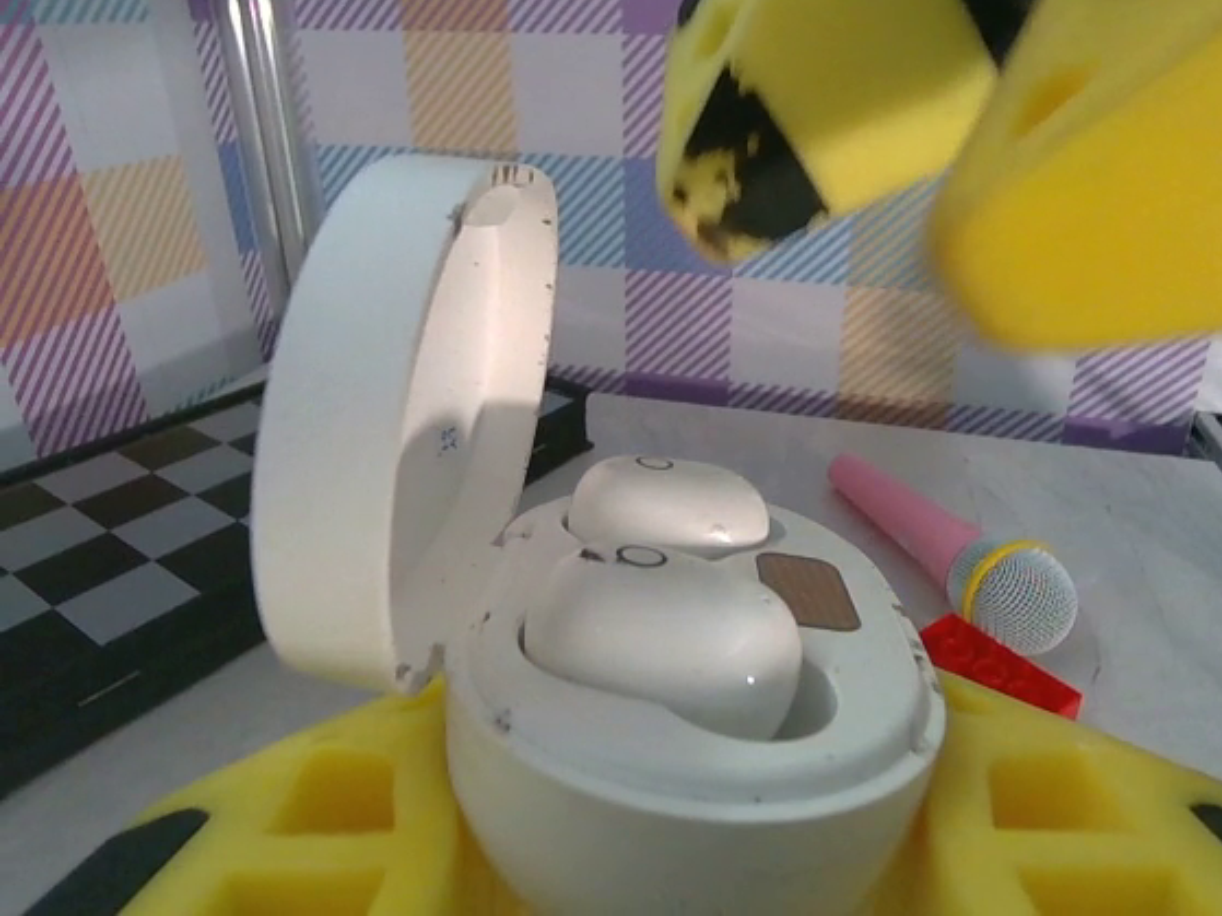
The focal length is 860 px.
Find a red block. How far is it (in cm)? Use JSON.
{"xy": [958, 648], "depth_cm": 36.3}
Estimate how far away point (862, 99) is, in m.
0.12
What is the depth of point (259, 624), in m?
0.38
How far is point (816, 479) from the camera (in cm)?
53.5
